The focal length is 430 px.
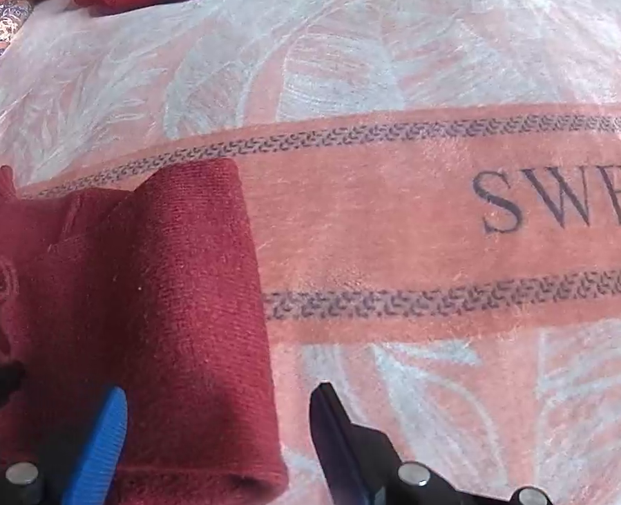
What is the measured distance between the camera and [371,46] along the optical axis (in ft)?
0.993

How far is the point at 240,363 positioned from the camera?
0.155 metres

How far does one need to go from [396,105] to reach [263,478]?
230 mm

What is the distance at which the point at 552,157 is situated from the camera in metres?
0.229

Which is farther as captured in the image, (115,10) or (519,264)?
(115,10)

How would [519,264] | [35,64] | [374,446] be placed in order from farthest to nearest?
[35,64] → [519,264] → [374,446]

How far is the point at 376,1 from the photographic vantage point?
1.121 ft

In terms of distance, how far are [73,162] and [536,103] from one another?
1.152ft

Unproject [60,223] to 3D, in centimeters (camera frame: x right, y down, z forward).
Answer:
(-15.6, -2.1, 23.6)

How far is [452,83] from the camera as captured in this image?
0.269m

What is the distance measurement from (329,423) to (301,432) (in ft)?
0.251

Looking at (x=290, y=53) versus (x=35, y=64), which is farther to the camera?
(x=35, y=64)

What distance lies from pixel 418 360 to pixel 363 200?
0.297 feet

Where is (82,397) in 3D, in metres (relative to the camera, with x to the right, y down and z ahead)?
(-0.103, 0.067, 0.167)

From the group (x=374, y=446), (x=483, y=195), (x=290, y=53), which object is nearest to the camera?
(x=374, y=446)

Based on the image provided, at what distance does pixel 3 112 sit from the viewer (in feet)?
1.276

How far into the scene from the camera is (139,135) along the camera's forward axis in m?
0.295

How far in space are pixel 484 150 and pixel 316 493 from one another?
0.676 feet

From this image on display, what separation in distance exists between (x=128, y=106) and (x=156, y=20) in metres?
0.168

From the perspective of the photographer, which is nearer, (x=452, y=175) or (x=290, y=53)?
(x=452, y=175)

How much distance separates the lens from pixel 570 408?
0.160m

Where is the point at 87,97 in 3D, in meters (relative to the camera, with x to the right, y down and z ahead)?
(-0.206, -0.157, 0.350)

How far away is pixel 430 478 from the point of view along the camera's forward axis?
78 millimetres
